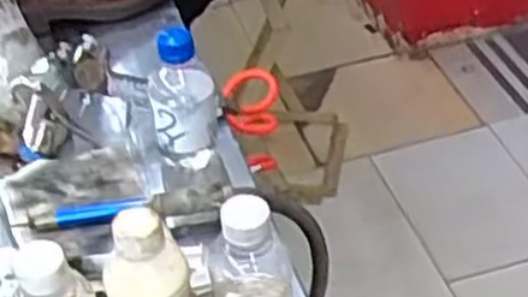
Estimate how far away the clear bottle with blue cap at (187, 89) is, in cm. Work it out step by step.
Edge pixels: (169, 26), (197, 169)
Real span ≈ 12.8 cm
Span in pixels = √((197 − 169)² + (169 − 26)²) = 146 px
Focal length ≈ 880 px
Depth = focal length × real span / span in pixels = 880 × 12.8 / 146 = 77.2 cm
